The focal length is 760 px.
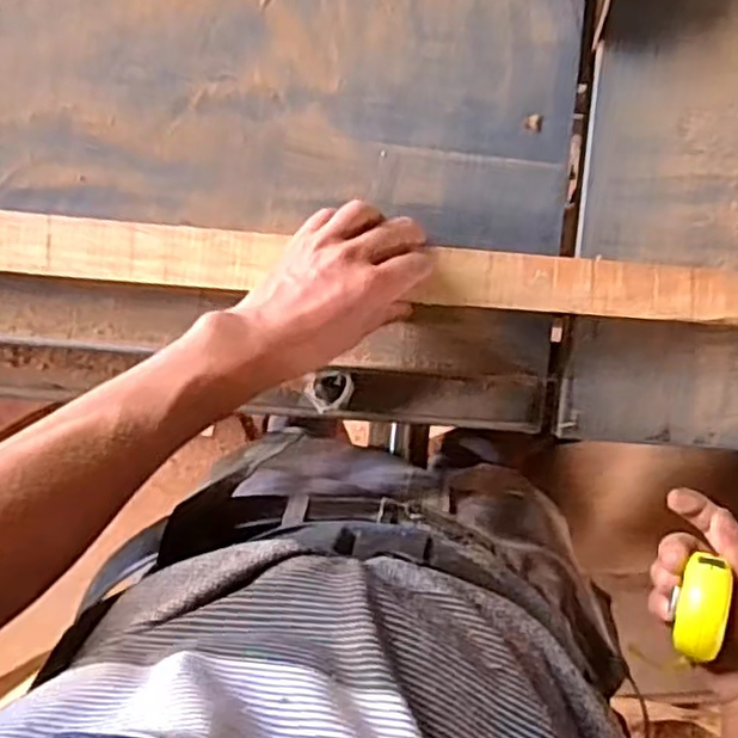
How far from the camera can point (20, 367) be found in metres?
0.591

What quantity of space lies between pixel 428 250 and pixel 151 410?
0.228 m

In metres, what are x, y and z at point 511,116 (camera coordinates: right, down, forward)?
(0.111, -0.194, 0.575)

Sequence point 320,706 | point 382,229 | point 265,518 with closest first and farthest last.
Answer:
point 320,706 → point 265,518 → point 382,229

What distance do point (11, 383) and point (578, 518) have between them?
896 mm

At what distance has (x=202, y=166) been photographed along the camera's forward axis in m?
0.577

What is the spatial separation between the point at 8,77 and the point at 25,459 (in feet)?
1.034

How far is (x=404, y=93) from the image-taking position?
0.575m

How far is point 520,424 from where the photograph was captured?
0.594 meters

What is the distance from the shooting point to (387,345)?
1.942ft

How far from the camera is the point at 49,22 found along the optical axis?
56.7 cm

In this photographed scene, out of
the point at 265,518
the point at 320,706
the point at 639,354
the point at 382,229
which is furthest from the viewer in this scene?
the point at 639,354

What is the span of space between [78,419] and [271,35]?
1.053ft

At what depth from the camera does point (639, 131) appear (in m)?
0.572

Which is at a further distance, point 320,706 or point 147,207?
point 147,207

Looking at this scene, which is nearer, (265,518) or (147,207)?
(265,518)

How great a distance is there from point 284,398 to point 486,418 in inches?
6.19

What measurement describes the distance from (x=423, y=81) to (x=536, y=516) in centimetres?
35.5

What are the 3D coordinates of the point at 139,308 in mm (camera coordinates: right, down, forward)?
(-164, -44, 579)

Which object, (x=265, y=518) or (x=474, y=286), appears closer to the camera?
(x=265, y=518)

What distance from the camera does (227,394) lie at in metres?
0.479

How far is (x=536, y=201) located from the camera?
1.900 feet

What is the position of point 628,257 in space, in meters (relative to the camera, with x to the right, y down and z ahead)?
(0.206, -0.089, 0.580)
